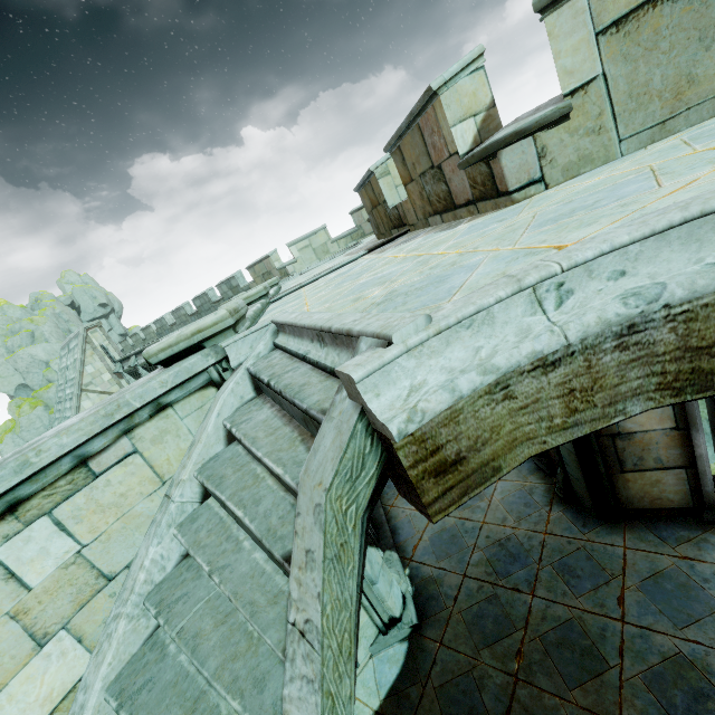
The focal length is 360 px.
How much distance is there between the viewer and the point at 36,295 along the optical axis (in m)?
47.7

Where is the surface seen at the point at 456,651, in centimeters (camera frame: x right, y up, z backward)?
(122, -363, -440)

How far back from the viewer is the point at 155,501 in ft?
11.0

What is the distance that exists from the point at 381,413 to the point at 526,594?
4906 millimetres

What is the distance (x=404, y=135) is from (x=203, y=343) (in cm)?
407

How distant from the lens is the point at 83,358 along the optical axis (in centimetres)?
2675

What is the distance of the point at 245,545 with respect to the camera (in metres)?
2.42

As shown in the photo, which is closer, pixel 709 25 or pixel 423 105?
pixel 709 25

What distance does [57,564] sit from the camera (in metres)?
2.83

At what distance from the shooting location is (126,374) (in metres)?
28.2

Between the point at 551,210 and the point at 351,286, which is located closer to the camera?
the point at 551,210

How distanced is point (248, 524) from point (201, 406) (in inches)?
70.5

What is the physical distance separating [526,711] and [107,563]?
14.2ft

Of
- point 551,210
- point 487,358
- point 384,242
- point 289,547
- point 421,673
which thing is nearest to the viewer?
point 487,358

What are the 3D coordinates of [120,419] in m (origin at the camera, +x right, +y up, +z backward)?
(-2.07, -0.54, -3.11)

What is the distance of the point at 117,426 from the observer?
314cm

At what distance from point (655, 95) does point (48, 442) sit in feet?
18.3

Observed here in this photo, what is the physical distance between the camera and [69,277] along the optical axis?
2185 inches

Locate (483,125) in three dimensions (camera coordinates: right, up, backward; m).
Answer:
(1.41, 2.59, -4.00)

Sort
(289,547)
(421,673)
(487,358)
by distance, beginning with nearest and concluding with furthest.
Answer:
1. (487,358)
2. (289,547)
3. (421,673)

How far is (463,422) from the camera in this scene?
1.30 metres

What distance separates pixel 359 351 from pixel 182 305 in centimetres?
2752

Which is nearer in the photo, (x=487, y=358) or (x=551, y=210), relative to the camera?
(x=487, y=358)
